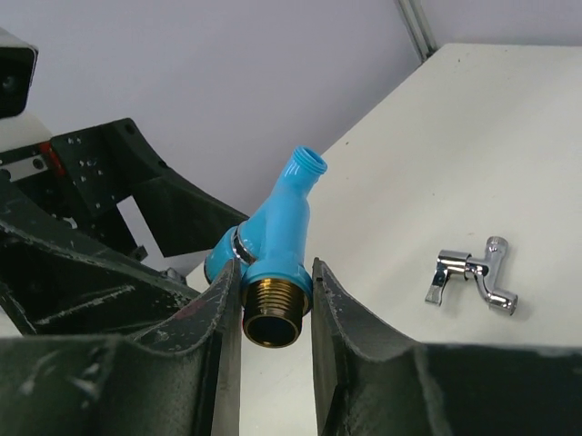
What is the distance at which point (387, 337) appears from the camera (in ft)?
0.25

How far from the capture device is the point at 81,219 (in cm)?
21.0

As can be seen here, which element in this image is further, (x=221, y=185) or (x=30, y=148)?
(x=221, y=185)

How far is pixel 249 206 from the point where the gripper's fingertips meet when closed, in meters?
0.65

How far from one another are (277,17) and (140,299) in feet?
2.08

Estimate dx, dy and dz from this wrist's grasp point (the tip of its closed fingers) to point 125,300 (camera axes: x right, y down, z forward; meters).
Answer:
(-0.072, 0.016, 0.012)

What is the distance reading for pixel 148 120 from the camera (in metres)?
0.64

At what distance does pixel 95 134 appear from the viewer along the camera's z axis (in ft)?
0.73

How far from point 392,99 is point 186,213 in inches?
22.60

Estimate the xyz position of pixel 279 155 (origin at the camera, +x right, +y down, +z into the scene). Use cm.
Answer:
(-2.4, -13.9, 76.2)

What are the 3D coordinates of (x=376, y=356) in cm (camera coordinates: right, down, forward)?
(1.4, 2.3, 5.9)

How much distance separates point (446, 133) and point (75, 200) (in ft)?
1.66

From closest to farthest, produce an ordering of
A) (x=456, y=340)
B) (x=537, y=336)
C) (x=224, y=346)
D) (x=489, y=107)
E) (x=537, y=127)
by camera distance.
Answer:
(x=224, y=346) < (x=537, y=336) < (x=456, y=340) < (x=537, y=127) < (x=489, y=107)

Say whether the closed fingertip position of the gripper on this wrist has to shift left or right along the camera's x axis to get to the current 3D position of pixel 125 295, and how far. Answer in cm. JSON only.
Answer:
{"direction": "left", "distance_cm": 7.1}

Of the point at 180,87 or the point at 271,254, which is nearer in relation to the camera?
the point at 271,254

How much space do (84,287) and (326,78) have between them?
67.3cm

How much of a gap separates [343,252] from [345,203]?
10.1 centimetres

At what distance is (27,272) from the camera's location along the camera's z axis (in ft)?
0.52

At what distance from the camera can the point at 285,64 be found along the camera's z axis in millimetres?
687

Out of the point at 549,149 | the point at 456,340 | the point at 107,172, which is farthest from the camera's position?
the point at 549,149

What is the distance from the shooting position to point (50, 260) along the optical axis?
15.6 centimetres

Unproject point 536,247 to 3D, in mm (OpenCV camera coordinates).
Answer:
(249, 27, 356)

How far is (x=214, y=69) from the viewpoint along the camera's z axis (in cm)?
64.4

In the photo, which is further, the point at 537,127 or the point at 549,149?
the point at 537,127

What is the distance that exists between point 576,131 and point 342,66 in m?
0.44

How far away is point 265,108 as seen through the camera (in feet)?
2.32

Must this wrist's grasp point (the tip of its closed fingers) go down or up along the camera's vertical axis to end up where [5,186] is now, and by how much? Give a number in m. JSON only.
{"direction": "up", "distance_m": 0.035}
